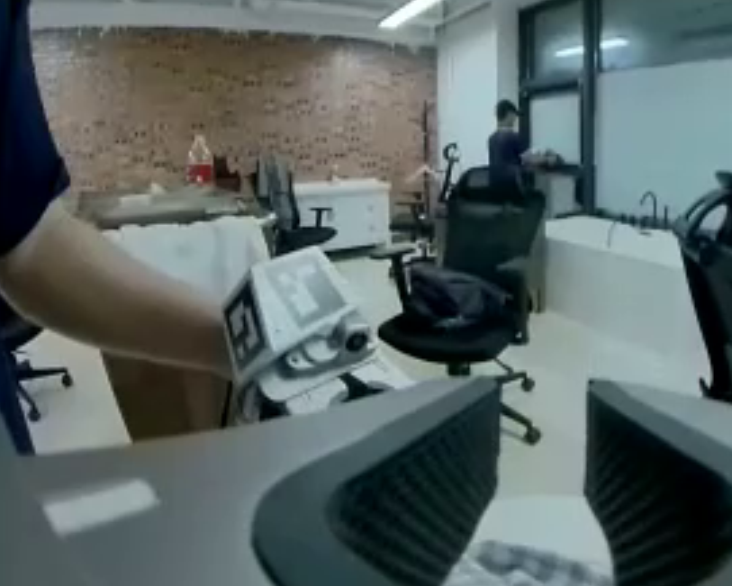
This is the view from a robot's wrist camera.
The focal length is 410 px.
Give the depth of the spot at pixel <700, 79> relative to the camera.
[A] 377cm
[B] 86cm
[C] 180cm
[C]

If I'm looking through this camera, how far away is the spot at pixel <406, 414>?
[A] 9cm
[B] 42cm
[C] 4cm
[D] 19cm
[A]

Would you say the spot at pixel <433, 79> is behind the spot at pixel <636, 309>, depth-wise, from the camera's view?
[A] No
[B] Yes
[B]

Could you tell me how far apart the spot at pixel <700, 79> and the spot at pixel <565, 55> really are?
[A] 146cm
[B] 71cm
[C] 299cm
[A]

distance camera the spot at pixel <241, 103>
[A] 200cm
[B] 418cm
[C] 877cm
[B]

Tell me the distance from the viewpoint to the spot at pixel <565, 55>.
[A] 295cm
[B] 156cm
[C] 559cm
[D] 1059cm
[A]

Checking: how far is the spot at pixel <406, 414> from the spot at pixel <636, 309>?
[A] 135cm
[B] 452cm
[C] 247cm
[C]

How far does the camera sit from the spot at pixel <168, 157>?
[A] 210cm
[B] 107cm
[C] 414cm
[C]

